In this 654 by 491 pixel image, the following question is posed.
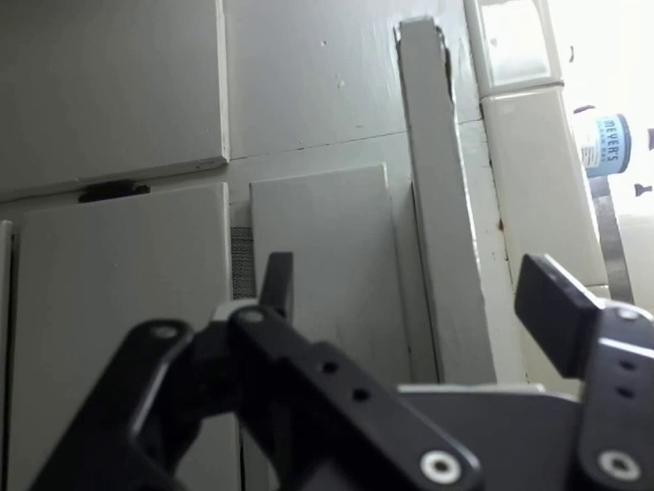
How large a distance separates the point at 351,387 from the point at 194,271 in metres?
0.338

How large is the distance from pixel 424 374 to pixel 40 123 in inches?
16.71

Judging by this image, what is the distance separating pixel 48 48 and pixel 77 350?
31.2 centimetres

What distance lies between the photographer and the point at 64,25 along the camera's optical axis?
51.2cm

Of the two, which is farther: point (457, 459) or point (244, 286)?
point (244, 286)

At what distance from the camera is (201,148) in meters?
0.439

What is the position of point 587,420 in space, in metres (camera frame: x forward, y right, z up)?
(0.083, 0.043, -0.029)

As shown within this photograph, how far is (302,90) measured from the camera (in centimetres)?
44.8

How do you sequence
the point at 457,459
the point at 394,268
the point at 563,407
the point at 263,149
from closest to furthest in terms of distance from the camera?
the point at 457,459 < the point at 563,407 < the point at 394,268 < the point at 263,149

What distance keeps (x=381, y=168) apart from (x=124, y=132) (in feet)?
0.790

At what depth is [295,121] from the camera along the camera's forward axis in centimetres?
44.1

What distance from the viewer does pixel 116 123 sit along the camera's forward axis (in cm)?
46.6

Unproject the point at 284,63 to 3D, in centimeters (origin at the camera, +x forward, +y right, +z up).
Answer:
(46.0, -3.9, 16.7)

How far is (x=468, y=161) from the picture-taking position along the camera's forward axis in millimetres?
398

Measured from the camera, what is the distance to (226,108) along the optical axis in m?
0.455

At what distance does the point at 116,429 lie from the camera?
0.290 ft

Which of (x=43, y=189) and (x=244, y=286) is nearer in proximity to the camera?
(x=244, y=286)

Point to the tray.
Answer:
[443,205]
